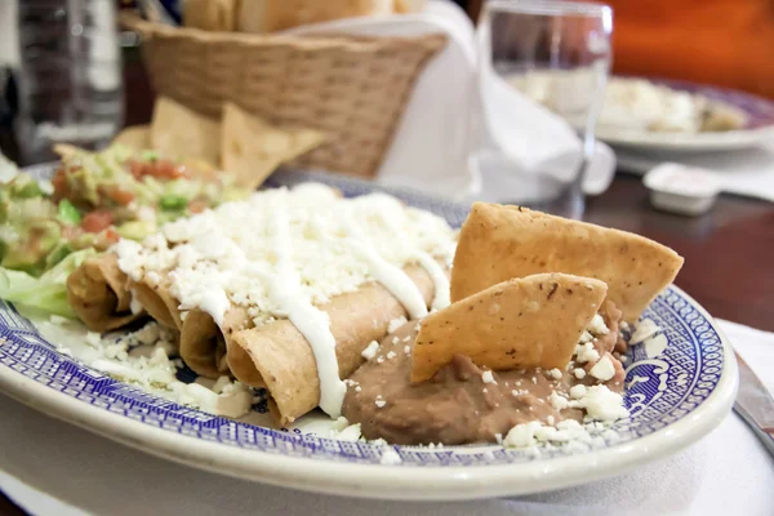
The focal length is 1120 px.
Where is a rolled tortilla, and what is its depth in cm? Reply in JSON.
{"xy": [296, 356], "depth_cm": 40.0}
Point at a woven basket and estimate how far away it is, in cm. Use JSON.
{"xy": [294, 84], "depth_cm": 63.6}
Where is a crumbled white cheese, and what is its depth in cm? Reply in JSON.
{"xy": [315, 245], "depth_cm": 45.9}
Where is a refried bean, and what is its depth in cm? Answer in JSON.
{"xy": [462, 392], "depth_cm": 37.5}
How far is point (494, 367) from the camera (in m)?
0.386
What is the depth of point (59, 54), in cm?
68.3
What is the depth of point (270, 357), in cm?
39.3
